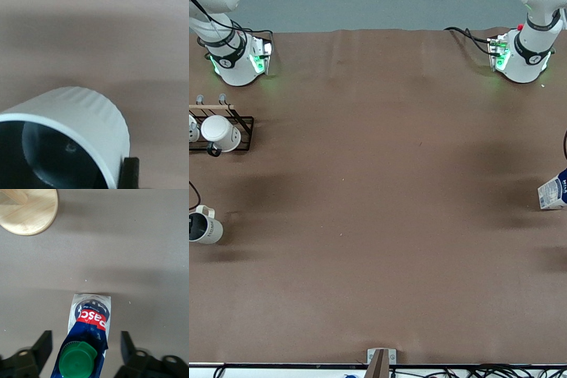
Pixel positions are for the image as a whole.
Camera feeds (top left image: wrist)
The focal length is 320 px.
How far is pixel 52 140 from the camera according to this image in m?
0.225

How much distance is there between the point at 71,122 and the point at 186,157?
0.492ft

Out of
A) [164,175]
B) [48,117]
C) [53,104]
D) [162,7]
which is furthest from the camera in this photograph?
[164,175]

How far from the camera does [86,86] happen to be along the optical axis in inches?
10.21

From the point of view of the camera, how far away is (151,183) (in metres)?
0.272

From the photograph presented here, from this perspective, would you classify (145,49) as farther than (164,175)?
No

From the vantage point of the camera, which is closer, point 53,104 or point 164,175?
point 53,104

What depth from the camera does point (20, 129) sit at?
0.215m

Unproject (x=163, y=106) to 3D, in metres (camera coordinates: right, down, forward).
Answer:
(0.055, 0.010, 0.253)

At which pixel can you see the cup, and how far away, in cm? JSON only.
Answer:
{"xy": [31, 148], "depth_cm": 22.0}

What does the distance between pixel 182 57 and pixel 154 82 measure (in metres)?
0.030

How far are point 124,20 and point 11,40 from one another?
0.091 m

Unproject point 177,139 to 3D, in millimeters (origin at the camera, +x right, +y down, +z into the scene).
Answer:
(68, 37, 258)

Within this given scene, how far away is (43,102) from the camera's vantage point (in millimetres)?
182

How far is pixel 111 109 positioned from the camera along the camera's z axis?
21.5 cm

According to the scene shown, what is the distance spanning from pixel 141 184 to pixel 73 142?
0.274 feet

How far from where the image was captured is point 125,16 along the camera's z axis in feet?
0.785

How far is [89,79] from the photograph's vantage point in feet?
0.844
